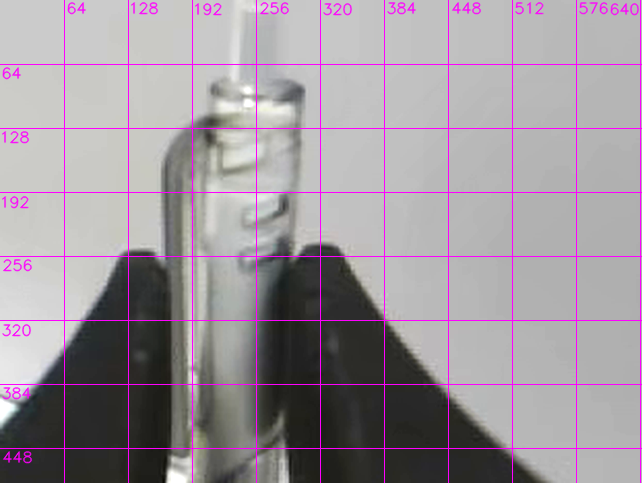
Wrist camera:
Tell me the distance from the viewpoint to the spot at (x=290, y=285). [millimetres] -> 113 mm
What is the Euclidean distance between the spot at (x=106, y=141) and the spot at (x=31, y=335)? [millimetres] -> 96 mm
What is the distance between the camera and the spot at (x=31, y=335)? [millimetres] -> 336 mm
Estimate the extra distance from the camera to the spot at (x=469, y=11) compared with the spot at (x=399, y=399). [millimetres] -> 121 mm
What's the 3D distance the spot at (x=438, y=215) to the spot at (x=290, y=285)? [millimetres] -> 139 mm
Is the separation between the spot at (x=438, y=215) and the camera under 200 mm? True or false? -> false
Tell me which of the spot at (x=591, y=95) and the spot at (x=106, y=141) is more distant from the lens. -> the spot at (x=106, y=141)
